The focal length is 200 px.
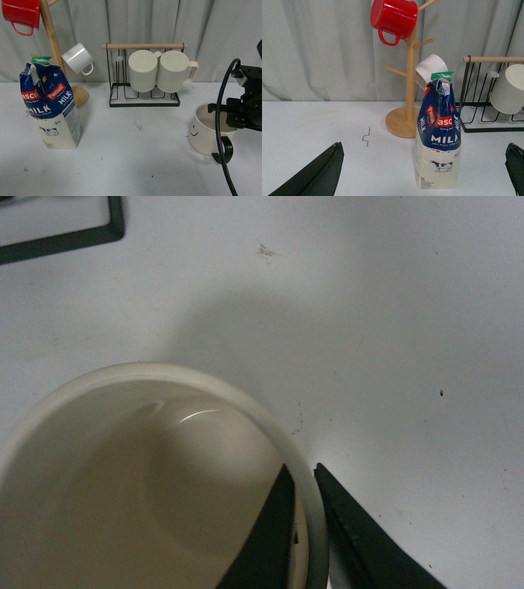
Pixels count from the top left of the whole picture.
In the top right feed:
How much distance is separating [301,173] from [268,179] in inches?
15.83

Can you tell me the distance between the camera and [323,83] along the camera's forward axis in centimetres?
59.3

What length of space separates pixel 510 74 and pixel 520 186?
400 millimetres

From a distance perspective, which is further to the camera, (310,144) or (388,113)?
(388,113)

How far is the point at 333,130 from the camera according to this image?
520mm

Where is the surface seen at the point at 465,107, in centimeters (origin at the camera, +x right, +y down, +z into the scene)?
(22.4, 2.8, 59.7)

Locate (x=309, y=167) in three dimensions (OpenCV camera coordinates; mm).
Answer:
(-33, 28, 79)

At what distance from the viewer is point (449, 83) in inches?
10.95

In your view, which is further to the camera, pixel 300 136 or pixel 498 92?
pixel 300 136

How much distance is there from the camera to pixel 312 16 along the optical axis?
0.47 m

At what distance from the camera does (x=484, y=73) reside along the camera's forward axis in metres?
0.55

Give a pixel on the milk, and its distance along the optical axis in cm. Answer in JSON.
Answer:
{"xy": [439, 134], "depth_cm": 29.1}

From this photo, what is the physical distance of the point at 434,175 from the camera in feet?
1.11

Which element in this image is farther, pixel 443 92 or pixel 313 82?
pixel 313 82

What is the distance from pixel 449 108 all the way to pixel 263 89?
581 millimetres

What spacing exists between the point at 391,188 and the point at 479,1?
18.24 inches

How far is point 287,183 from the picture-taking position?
0.07 m

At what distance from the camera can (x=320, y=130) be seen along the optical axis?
52.2cm
